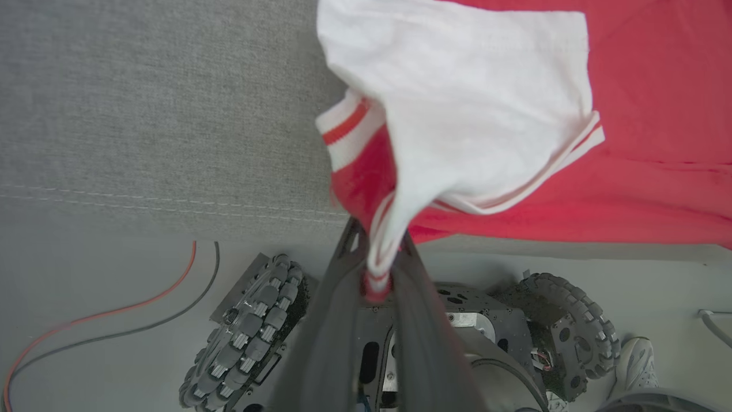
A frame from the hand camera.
Find the garment and give the pixel. column 486, row 101
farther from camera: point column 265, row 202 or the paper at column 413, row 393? not found
